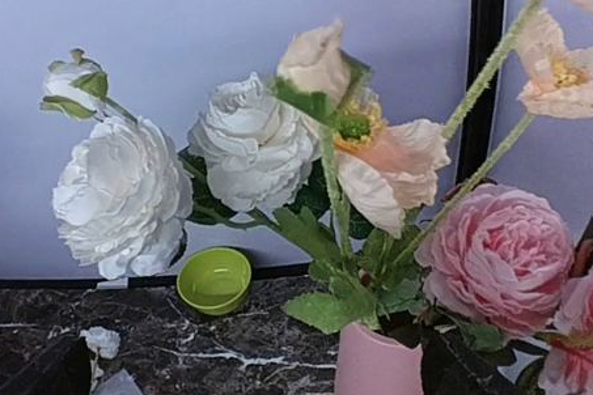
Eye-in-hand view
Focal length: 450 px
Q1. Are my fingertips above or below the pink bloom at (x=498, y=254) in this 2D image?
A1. Below

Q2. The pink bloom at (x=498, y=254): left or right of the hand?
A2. Right

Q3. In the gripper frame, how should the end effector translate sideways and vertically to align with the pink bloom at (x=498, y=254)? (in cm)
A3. 9.9 cm to the right, 2.5 cm down

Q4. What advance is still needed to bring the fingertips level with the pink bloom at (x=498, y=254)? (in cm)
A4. Roughly 6.2 cm

